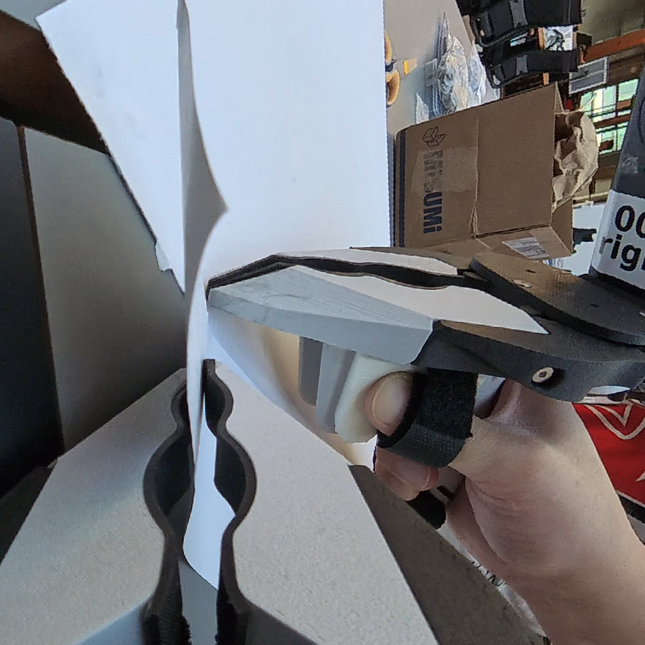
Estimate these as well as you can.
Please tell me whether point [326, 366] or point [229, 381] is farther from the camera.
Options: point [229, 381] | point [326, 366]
point [326, 366]

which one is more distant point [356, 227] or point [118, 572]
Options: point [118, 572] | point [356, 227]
point [356, 227]

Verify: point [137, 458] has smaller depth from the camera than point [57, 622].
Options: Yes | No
No

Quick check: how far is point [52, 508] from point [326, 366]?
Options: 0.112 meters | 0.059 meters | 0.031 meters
0.112 meters

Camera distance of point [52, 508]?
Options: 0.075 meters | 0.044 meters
0.075 meters

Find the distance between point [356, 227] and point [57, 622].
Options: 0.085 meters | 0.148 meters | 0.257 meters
0.257 meters

